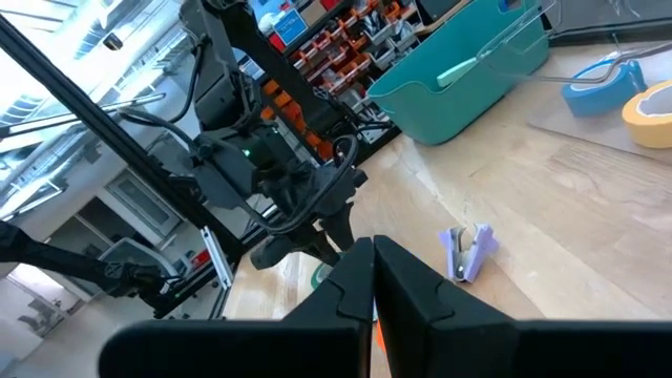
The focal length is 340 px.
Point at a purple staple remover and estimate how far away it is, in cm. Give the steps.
Location: (465, 260)
Edge pixels: (448, 258), (498, 247)
Span in pixels = √((498 − 448)² + (258 − 247)²) = 51 px
True span ≈ 4.6 cm
Distance = focal length × true span / span in pixels = 340 × 4.6 / 51 = 30.7 cm
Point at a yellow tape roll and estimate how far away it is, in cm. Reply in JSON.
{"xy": [647, 109], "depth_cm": 27.9}
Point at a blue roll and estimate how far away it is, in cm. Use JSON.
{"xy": [591, 100], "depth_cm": 35.8}
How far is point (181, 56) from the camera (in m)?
4.656
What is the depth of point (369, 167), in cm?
69.3
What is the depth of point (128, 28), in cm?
393.9
